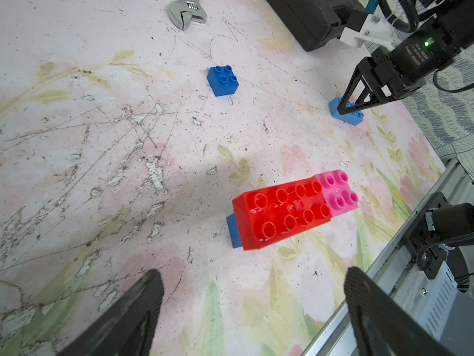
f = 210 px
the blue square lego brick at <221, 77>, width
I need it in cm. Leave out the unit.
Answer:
3.6
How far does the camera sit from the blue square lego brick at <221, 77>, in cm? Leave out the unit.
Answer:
28.5
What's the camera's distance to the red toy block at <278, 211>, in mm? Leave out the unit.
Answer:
138
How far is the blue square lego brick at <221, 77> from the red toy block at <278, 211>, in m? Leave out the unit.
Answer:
0.207
